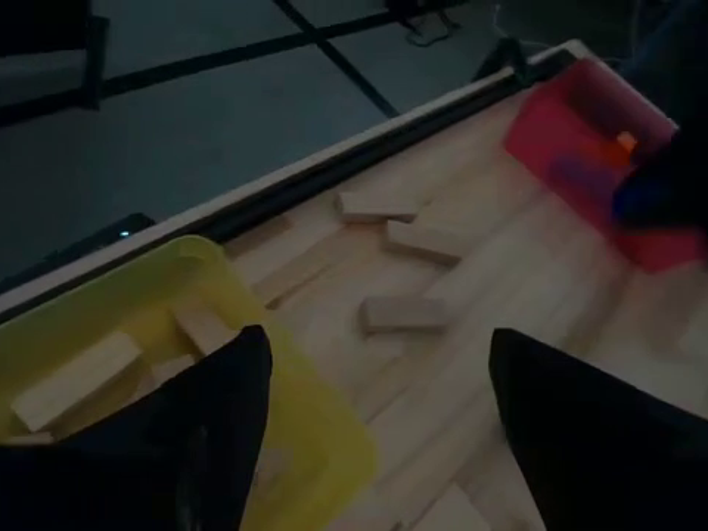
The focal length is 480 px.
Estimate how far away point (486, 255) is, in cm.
47.5
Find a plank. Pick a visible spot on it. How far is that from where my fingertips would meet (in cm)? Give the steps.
Where the fingertips would meet: at (388, 353), depth ≈ 11.0 cm
Plank: at (56, 396), depth ≈ 27.8 cm
Ahead = object depth − fingertip depth = 27.8 − 11.0 = 16.8 cm
Right of the fingertips ≈ -17.9 cm
Down from the fingertips ≈ 5.5 cm
Straight-line distance = √(ahead² + right² + down²) = √(16.8² + (-17.9)² + 5.5²) = 25.2 cm
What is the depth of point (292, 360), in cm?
30.0
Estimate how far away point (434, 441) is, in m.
0.358
